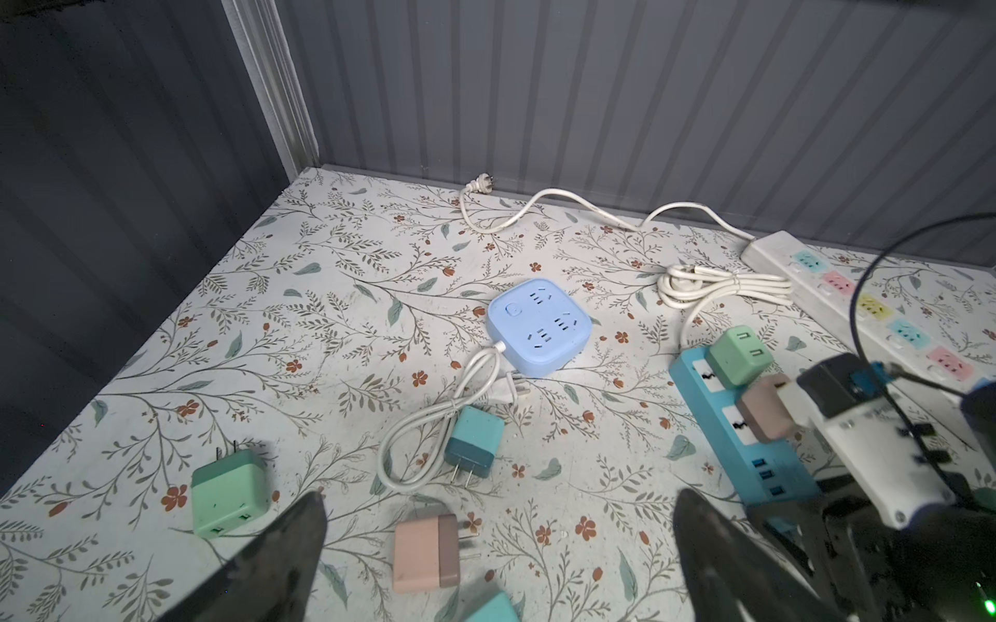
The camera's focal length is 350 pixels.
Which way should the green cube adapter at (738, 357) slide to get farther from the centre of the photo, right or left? Right
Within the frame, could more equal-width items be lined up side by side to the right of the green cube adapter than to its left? No
